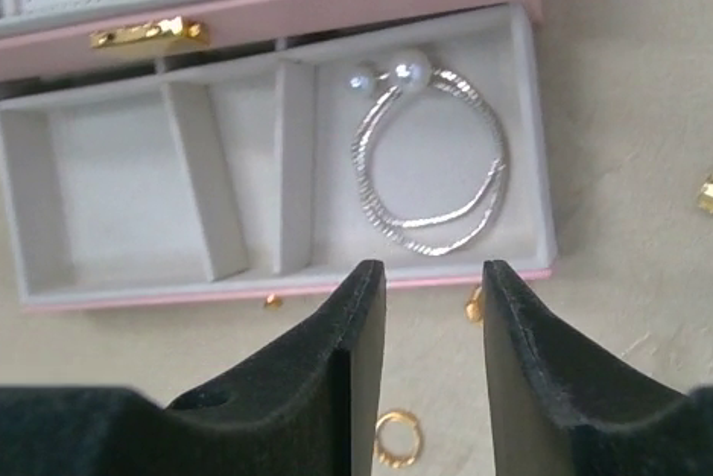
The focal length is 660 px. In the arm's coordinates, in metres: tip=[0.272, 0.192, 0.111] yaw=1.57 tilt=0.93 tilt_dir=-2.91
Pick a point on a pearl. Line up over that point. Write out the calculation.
Pearl: pixel (411, 64)
Spot straight below the gripper: (511, 245)
Gap right in the image ~ -0.032 m
Gap up in the image ~ 0.064 m
Image right, in the arm's axes = (cos(yaw), sin(yaw)) = (cos(1.57), sin(1.57)) = (0.001, 1.000)
Image up, in the arm's axes = (-sin(yaw), cos(yaw)) = (-1.000, 0.001)
Move = gap right * image right + gap up * image up = -0.032 * (0.001, 1.000) + 0.064 * (-1.000, 0.001) = (-0.064, -0.032) m
Target = tip + move = (0.272, 0.192) + (-0.064, -0.032) = (0.208, 0.160) m
Distance to move = sqrt((-0.064)**2 + (-0.032)**2) = 0.072 m
Lined up before moving (within 0.02 m)? 0.072 >= 0.02, so no
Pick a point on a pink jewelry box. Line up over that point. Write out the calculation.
Pink jewelry box: pixel (174, 155)
Spot straight below the gripper: (511, 245)
Gap right in the image ~ -0.140 m
Gap up in the image ~ 0.035 m
Image right, in the arm's axes = (cos(yaw), sin(yaw)) = (cos(1.57), sin(1.57)) = (0.001, 1.000)
Image up, in the arm's axes = (-sin(yaw), cos(yaw)) = (-1.000, 0.001)
Move = gap right * image right + gap up * image up = -0.140 * (0.001, 1.000) + 0.035 * (-1.000, 0.001) = (-0.035, -0.140) m
Target = tip + move = (0.272, 0.192) + (-0.035, -0.140) = (0.237, 0.052) m
Distance to move = sqrt((-0.035)**2 + (-0.140)**2) = 0.144 m
Lined up before moving (within 0.02 m)? 0.144 >= 0.02, so no
